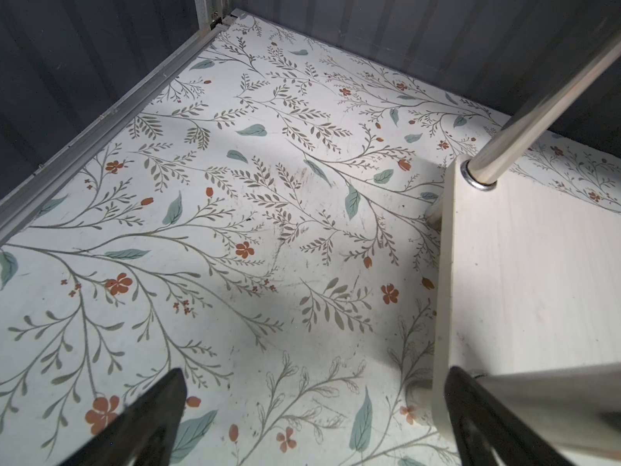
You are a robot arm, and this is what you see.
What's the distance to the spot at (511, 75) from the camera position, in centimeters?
38.6
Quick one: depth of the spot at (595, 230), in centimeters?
20.5
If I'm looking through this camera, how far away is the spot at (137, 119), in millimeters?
265
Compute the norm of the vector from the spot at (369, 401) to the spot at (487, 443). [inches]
4.9
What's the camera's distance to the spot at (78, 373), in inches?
6.5
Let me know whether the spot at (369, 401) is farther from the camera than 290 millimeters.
No.
